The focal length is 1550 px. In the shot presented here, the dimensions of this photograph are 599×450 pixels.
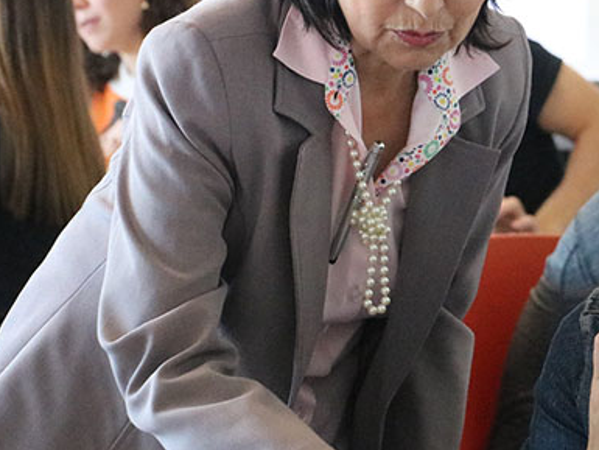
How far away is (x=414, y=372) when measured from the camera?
5.50 feet

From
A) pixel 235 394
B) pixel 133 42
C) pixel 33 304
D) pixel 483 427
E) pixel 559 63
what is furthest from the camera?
pixel 133 42

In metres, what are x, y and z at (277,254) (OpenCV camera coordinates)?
(-0.02, 0.03, 1.49)

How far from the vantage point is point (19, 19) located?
112 inches

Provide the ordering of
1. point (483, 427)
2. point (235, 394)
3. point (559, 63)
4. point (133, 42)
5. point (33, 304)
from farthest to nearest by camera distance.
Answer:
point (133, 42) > point (559, 63) > point (483, 427) > point (33, 304) > point (235, 394)

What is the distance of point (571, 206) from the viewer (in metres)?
3.11

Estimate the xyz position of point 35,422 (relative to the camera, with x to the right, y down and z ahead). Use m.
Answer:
(-0.26, 0.20, 1.57)

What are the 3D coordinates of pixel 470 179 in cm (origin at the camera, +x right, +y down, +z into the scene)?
(17, -5, 158)

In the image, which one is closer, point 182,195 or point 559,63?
point 182,195

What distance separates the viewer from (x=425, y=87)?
1552mm

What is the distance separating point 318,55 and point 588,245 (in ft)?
2.57

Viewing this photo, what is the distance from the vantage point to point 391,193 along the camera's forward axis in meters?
1.55

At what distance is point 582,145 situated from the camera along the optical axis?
3133 millimetres

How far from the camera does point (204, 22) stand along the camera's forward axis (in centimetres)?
146

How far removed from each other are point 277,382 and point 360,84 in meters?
0.31

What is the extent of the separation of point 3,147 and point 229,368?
4.99 ft

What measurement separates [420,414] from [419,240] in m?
0.23

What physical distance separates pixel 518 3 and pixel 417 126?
346 centimetres

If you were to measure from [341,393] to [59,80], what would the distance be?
1.39 m

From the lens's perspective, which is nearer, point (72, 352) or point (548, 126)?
point (72, 352)

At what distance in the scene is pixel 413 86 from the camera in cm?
158

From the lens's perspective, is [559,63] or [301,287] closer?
[301,287]

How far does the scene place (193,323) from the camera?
1.39 metres
